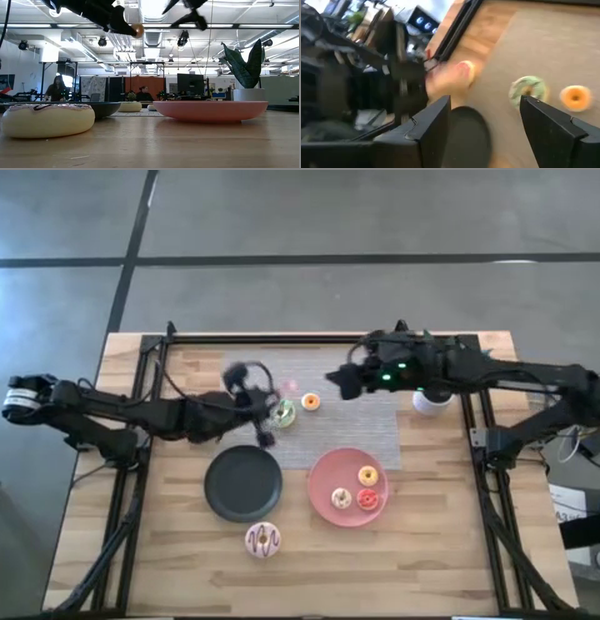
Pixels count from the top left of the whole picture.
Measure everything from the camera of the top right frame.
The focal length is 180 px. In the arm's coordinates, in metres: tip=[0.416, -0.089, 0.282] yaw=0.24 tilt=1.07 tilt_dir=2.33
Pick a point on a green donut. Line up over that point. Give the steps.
Green donut: at (528, 89)
Going straight down, the gripper lands at: (593, 148)
Gap right in the image ~ -0.083 m
Gap up in the image ~ 0.121 m
Image right, in the arm's axes = (cos(yaw), sin(yaw)) = (cos(0.24), sin(0.24)) = (0.971, 0.238)
Image up, in the arm's axes = (-sin(yaw), cos(yaw)) = (-0.238, 0.971)
Move = gap right * image right + gap up * image up = -0.083 * (0.971, 0.238) + 0.121 * (-0.238, 0.971) = (-0.109, 0.098) m
Goal = tip + move = (0.416, -0.089) + (-0.109, 0.098) = (0.307, 0.009) m
Distance to move = sqrt((-0.109)**2 + 0.098**2) = 0.147 m
Lined up before moving (within 0.02 m)? 0.147 >= 0.02, so no
